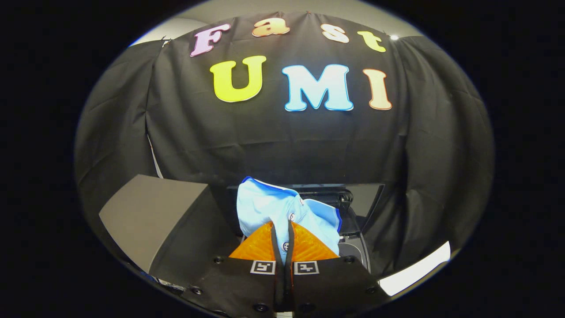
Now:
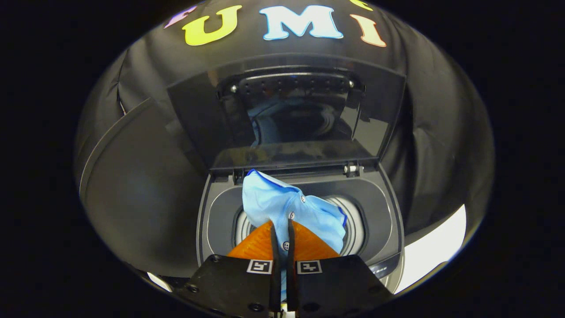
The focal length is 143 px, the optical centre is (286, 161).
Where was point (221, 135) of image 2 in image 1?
hidden
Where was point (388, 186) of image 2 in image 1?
[365, 249]
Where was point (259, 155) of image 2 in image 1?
hidden
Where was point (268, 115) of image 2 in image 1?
hidden
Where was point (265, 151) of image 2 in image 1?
hidden
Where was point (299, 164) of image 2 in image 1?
hidden
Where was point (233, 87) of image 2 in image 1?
hidden
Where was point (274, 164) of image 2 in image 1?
hidden
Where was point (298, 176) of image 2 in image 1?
hidden
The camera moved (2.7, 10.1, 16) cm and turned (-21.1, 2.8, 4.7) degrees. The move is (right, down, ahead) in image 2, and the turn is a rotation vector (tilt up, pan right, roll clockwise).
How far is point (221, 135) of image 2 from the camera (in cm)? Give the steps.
Match in image 1: hidden, so can't triangulate
Depth: about 22.7 cm
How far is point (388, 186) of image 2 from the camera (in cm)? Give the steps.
Match in image 1: (365, 249)
Lens distortion: too large to triangulate
Depth: about 24.2 cm
